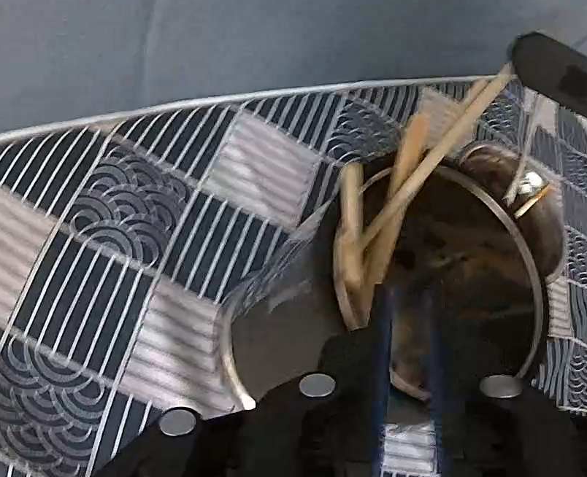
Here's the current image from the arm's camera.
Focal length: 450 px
The steel utensil holder near (535, 297) lies at roughly 16.5 cm from the camera.
The picture puts the spot at (142, 253) at a depth of 27.2 cm.
The depth of the spot at (566, 265) is 42.3 cm.
Of the patterned tablecloth near (42, 268) and the spot at (518, 138), the camera is closer to the patterned tablecloth near (42, 268).
Along the camera's viewing axis, the spot at (50, 152) is 26.8 cm out.
In this image, the depth of the spot at (80, 356) is roughly 23.4 cm.
The range from the camera to the spot at (195, 162) is 31.1 cm.
